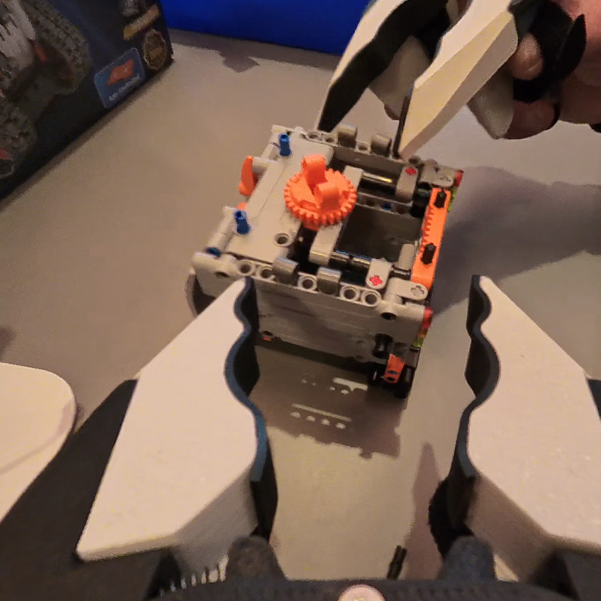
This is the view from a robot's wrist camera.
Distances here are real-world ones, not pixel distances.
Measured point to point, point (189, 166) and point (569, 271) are 29.1 cm apart.
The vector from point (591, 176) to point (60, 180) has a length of 41.3 cm.
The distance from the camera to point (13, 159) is 32.5 cm.
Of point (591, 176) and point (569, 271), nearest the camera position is point (569, 271).
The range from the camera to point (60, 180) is 34.1 cm.
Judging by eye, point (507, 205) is 30.9 cm from the camera.
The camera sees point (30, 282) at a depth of 28.8 cm.
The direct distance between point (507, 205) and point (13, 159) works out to 35.1 cm.
